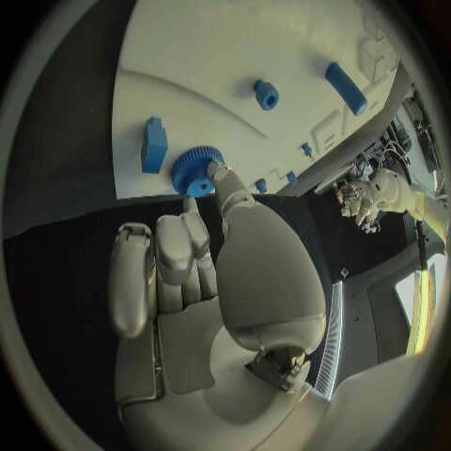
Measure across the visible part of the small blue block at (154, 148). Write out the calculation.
Actual size ≈ 3.2 cm
Endpoints: (154, 117), (154, 173)
Size in the image = 173 − 117 = 56 px
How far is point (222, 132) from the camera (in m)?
0.105
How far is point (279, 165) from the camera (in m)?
0.213
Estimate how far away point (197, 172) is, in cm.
11.9
